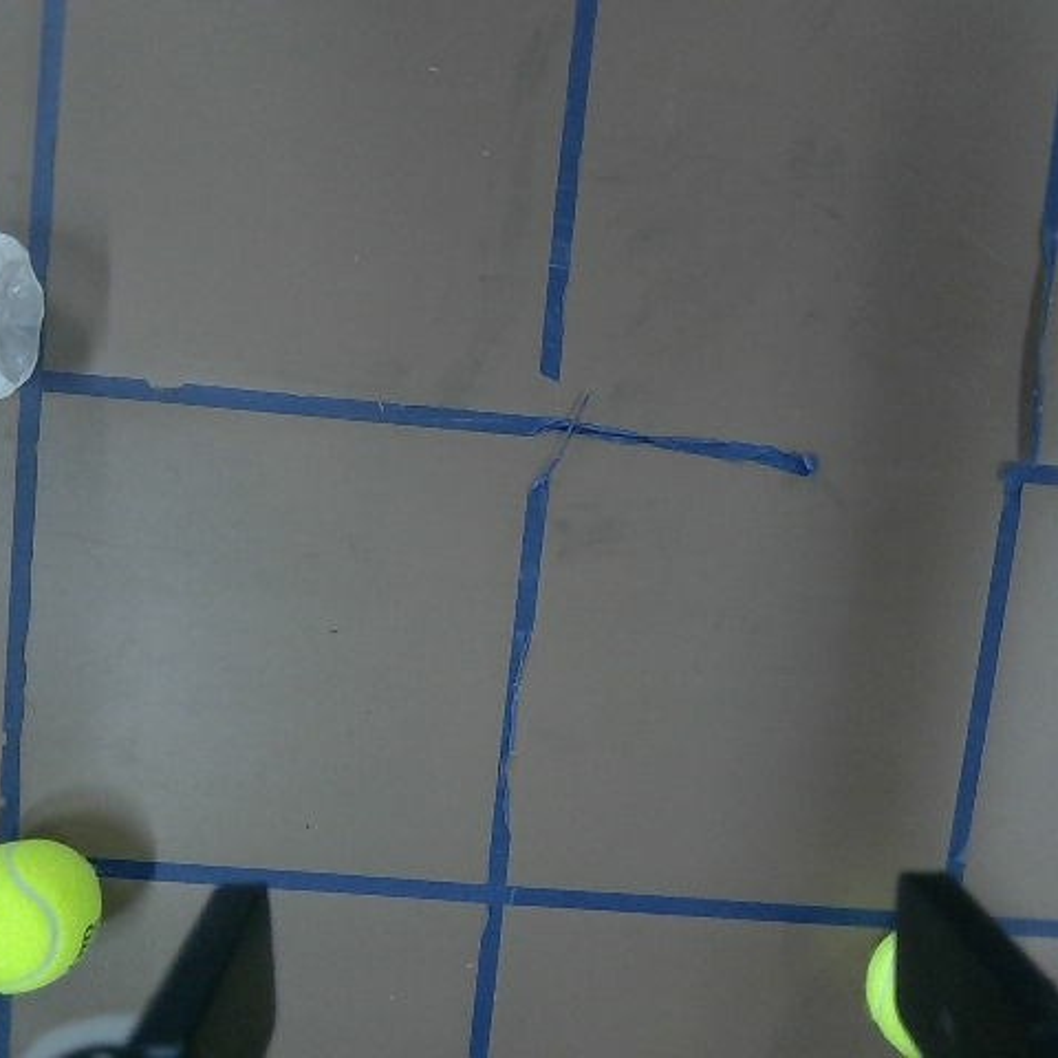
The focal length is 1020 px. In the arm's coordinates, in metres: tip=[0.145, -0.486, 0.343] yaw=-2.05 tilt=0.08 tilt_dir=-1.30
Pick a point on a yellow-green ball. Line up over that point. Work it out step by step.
Yellow-green ball: pixel (23, 909)
Where the gripper would land: (491, 615)
Offset right in the image ≈ -0.212 m
Offset up in the image ≈ -0.119 m
Image right, in the arm's axes = (cos(yaw), sin(yaw)) = (cos(-2.05), sin(-2.05)) = (-0.461, -0.887)
Image up, in the arm's axes = (-sin(yaw), cos(yaw)) = (0.887, -0.461)
Move = offset right · image right + offset up · image up = -0.212 · (-0.461, -0.887) + (-0.119) · (0.887, -0.461) = (-0.008, 0.243) m
Goal = tip + move = (0.145, -0.486) + (-0.008, 0.243) = (0.137, -0.243) m
Distance to move = √((-0.008)² + 0.243²) = 0.243 m
Already lined up (within 0.02 m)? 0.243 ≥ 0.02, so no
